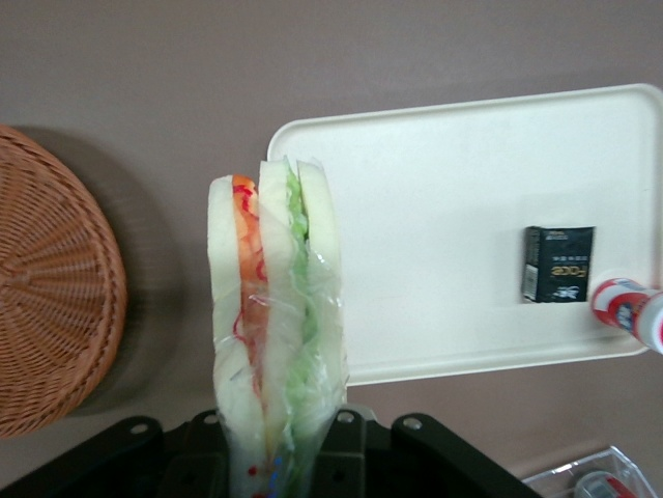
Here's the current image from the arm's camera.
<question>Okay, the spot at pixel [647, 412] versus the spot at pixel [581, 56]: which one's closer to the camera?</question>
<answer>spot at pixel [581, 56]</answer>
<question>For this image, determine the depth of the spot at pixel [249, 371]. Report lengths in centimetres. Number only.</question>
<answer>12.3</answer>
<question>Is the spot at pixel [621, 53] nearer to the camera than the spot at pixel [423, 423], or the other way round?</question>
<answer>spot at pixel [423, 423]</answer>
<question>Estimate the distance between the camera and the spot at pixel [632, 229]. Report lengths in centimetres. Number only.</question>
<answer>39.0</answer>
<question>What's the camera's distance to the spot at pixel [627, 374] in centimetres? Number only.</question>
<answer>41.8</answer>
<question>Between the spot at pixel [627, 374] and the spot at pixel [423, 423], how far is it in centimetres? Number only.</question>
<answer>42.5</answer>
